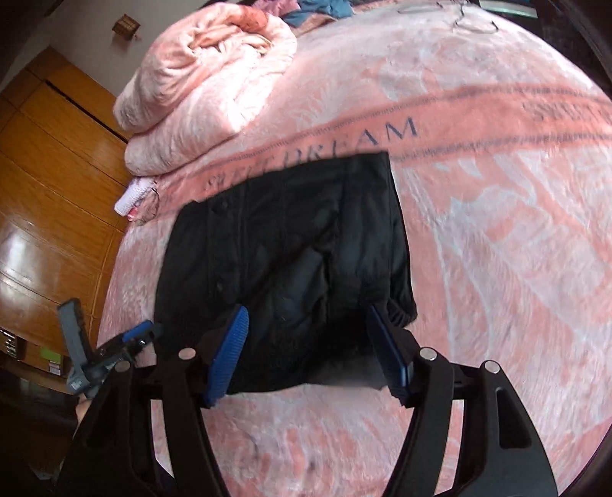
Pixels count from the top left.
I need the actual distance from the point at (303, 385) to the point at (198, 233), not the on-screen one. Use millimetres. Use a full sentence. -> From the point at (303, 385) to the point at (198, 233) it is 191 mm.
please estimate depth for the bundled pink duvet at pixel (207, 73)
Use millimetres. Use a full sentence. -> Looking through the camera, the bundled pink duvet at pixel (207, 73) is about 434 mm away.
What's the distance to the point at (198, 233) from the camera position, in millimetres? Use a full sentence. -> In camera coordinates, the point at (198, 233) has a depth of 239 mm.
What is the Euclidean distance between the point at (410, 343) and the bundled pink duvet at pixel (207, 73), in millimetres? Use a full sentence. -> The segment joining the point at (410, 343) and the bundled pink duvet at pixel (207, 73) has a length of 674 mm.
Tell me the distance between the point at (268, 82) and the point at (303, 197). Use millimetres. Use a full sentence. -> The distance of the point at (268, 82) from the point at (303, 197) is about 564 mm.
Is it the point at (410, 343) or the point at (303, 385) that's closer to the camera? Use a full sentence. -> Weighing the point at (410, 343) against the point at (303, 385) for camera distance, the nearer is the point at (410, 343).
